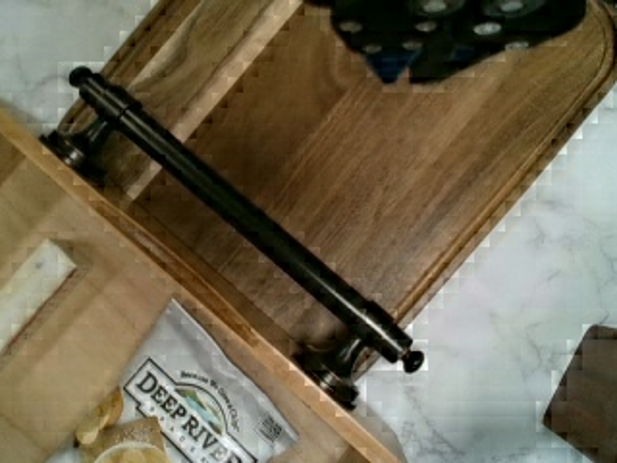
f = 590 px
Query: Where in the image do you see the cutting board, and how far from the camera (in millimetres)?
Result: (413,164), 446 millimetres
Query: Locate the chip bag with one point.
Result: (201,406)
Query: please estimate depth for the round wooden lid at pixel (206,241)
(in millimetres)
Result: Not in the image
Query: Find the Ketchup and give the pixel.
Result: Not in frame
